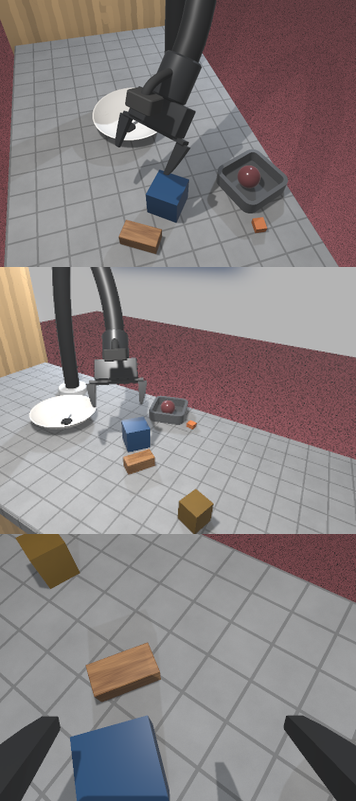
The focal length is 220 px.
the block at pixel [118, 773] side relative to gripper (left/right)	left
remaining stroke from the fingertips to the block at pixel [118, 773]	3.3 cm
